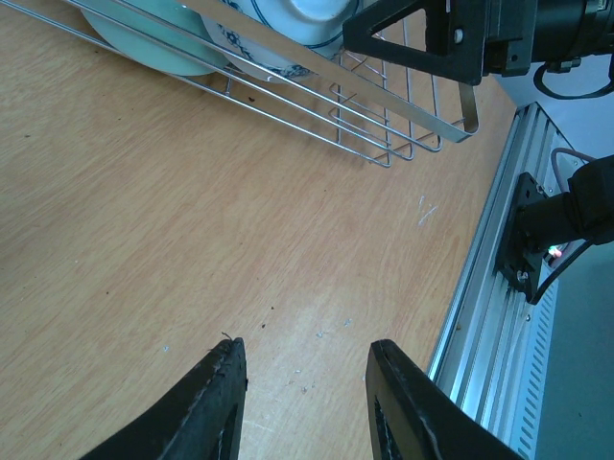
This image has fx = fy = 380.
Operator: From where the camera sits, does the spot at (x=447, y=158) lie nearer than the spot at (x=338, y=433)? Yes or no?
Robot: no
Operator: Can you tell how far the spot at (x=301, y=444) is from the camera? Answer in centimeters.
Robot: 26.6 cm
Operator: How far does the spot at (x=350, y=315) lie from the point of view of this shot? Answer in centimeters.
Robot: 32.3 cm
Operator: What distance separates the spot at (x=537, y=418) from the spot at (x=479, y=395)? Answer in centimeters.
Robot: 9.3 cm
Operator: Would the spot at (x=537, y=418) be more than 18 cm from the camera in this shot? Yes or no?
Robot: yes
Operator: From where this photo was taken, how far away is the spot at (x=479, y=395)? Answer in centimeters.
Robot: 37.3 cm
